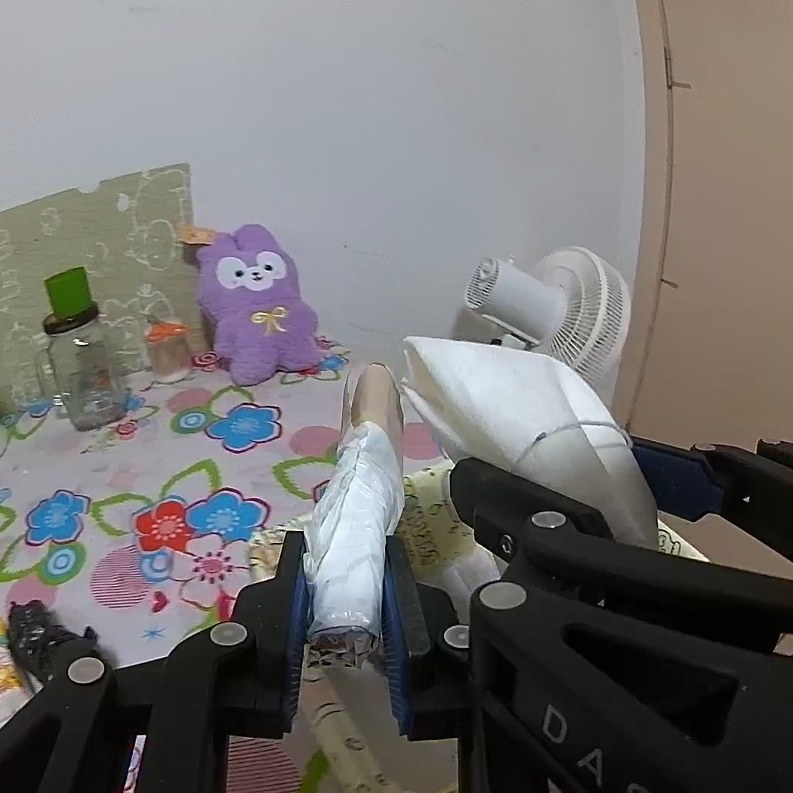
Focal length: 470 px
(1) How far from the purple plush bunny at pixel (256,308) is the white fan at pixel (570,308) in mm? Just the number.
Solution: 495
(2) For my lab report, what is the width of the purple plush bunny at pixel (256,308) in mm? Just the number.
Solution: 119
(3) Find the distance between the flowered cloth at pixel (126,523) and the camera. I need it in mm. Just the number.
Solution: 371
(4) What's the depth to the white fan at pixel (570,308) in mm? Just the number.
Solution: 673
